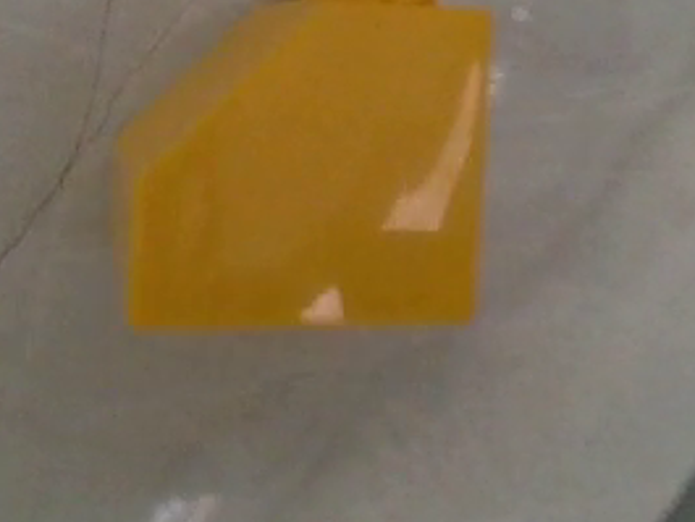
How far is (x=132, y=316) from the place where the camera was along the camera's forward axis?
0.09 m

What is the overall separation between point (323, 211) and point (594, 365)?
0.06 metres

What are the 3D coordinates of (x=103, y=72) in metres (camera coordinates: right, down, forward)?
(-0.027, -0.021, 0.111)

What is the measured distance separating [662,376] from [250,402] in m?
0.06

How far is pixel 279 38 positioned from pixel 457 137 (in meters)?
0.02

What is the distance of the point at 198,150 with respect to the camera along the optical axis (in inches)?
3.35

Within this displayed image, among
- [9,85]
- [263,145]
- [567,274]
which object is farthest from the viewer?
[567,274]

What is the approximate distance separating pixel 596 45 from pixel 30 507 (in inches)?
3.44

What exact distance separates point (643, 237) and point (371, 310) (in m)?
0.06

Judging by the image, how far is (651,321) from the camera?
0.14m

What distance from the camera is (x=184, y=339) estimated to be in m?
0.12

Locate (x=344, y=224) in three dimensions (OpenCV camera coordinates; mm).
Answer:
(0, -3, 90)

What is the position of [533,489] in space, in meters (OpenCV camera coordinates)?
(0.024, 0.029, 0.139)

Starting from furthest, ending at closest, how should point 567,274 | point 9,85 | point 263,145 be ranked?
point 567,274, point 9,85, point 263,145

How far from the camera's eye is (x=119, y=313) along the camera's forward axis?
118 millimetres

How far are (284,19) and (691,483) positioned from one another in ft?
0.30

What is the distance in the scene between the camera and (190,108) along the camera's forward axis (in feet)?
0.31

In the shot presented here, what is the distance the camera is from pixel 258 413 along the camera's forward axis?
0.13 m

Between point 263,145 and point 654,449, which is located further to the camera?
point 654,449

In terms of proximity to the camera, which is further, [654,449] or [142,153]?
[654,449]

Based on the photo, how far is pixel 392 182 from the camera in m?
0.09

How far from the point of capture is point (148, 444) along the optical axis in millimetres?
123
